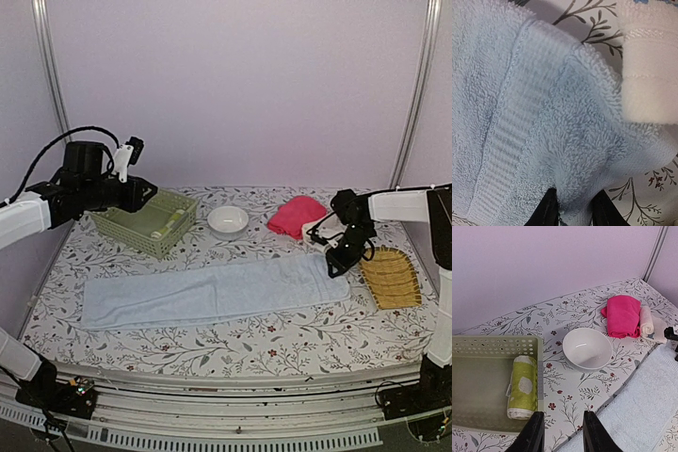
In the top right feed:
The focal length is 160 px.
(1) Work out how far the small cream-white towel at (671, 80) is from the camera's viewpoint.
A) 0.07 metres
B) 0.04 metres
Solution: B)
(2) What's the length of the vector from the small cream-white towel at (671, 80) to the spot at (585, 219)?
A) 0.05 metres
B) 0.09 metres
Solution: B)
(3) Does the spot at (644, 206) lie farther from the camera than the spot at (578, 181)?
A) No
B) Yes
Solution: B)
(4) I'd like the distance from the camera to the spot at (612, 35).
A) 0.07 metres
B) 0.19 metres
C) 0.11 metres
Solution: A)
(5) Does the spot at (592, 79) lie farther from the camera than the spot at (502, 152)?
A) Yes
B) No
Solution: B)
(6) Depth estimate for the spot at (585, 219), please.
A) 0.05 metres
B) 0.12 metres
C) 0.08 metres
D) 0.04 metres
Solution: C)
(7) How far does the camera sit from the spot at (575, 183)?
A) 0.15 metres
B) 0.07 metres
Solution: B)
